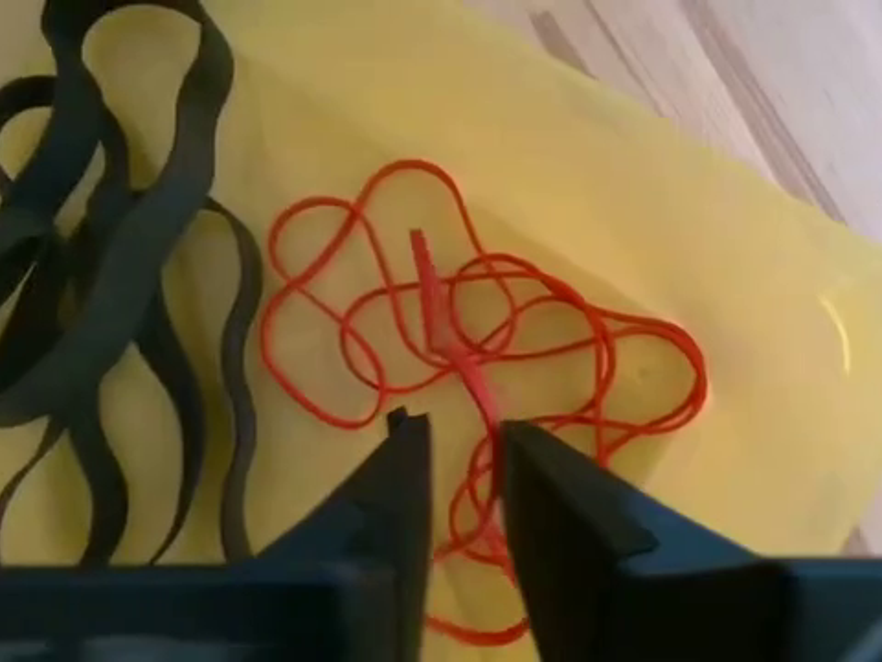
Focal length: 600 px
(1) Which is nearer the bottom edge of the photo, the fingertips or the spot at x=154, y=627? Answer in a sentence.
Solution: The spot at x=154, y=627 is nearer the bottom of the photo than the fingertips.
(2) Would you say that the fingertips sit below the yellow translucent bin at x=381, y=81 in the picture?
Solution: Yes.
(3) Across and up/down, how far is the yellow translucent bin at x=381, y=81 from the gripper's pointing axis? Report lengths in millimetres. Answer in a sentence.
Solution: To center the yellow translucent bin at x=381, y=81 on the tool axis, the gripper moves 21 mm left and 63 mm up.
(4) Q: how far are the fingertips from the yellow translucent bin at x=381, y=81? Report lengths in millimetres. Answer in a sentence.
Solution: Measured from the fingertips, the yellow translucent bin at x=381, y=81 is 125 mm away.
